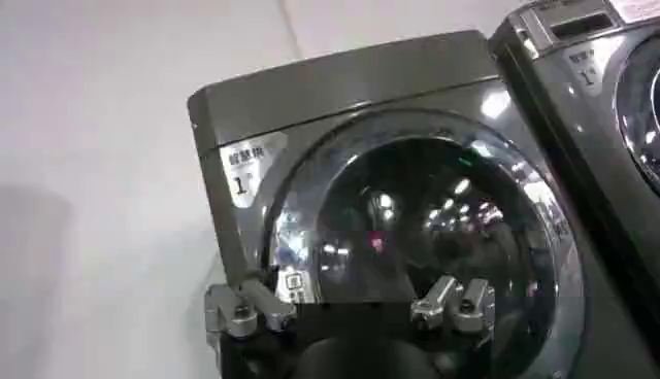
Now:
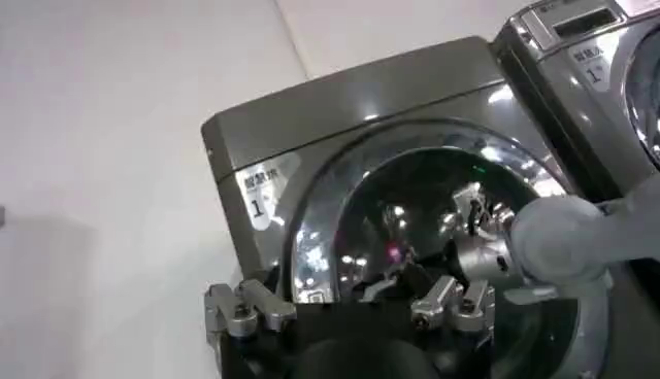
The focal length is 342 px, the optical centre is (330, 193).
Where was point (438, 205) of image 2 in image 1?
[424, 197]
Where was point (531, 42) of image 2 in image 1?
[528, 41]
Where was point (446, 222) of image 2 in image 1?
[431, 218]
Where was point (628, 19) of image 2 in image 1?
[625, 25]
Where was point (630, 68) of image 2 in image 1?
[623, 73]
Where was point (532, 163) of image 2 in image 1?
[523, 163]
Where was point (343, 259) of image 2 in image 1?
[325, 246]
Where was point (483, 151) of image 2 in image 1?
[474, 146]
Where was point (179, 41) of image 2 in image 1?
[174, 18]
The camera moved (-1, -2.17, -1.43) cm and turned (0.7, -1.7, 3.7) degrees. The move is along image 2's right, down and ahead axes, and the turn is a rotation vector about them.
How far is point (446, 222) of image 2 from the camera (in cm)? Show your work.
Same point in image 1: (431, 218)
Lens distortion: small
Corrected for the turn = (431, 218) rotated by (-0.7, 1.7, -3.7) degrees = (444, 215)
Disparity in y = 215 - 222 = -7 px, too small to triangulate
Depth by eye: about 66.5 cm
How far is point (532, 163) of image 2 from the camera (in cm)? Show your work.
Same point in image 1: (523, 163)
Lens distortion: small
Corrected for the turn = (523, 163) rotated by (-0.7, 1.7, -3.7) degrees = (534, 154)
Disparity in y = 154 - 163 = -9 px, too small to triangulate
Depth by eye: about 65.1 cm
